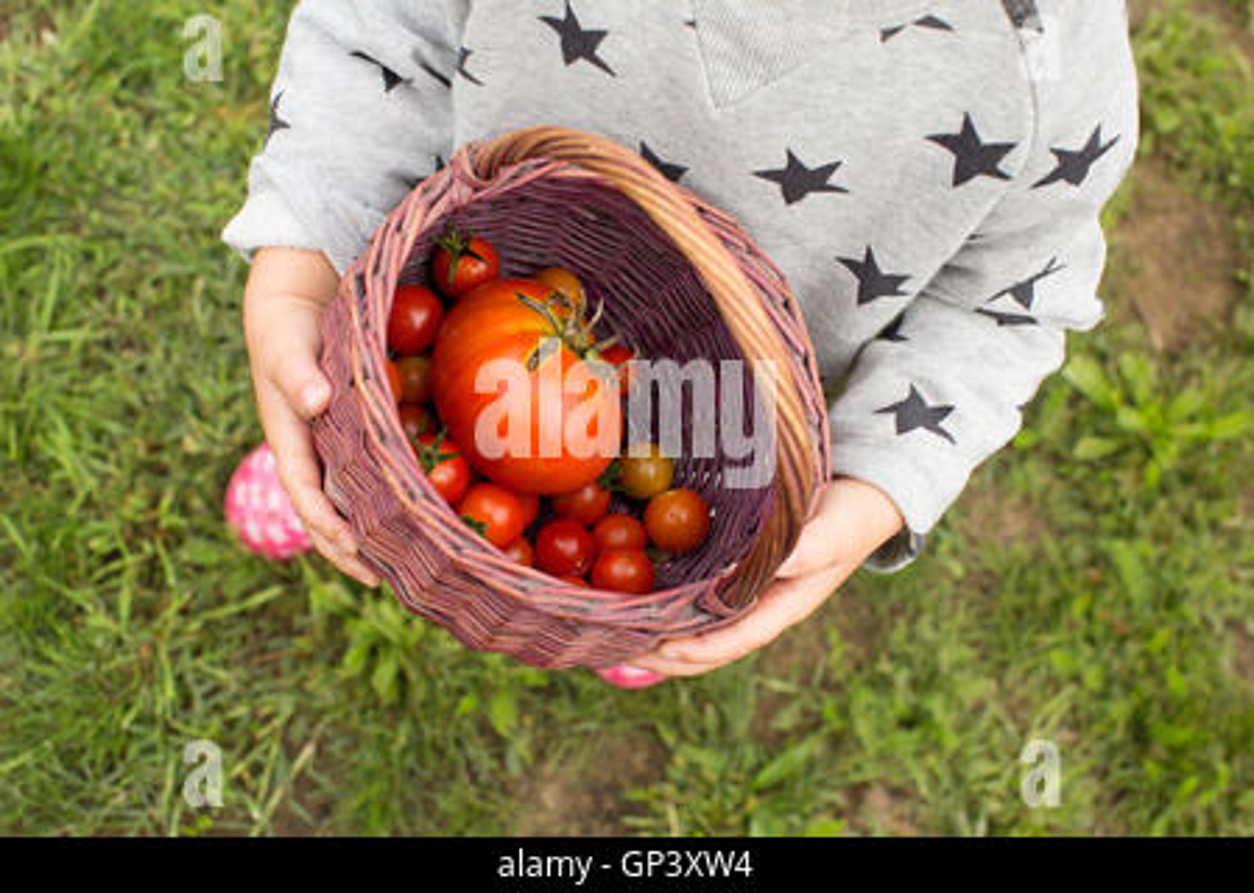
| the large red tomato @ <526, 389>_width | 9.6 cm |
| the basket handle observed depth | 64.5 cm |
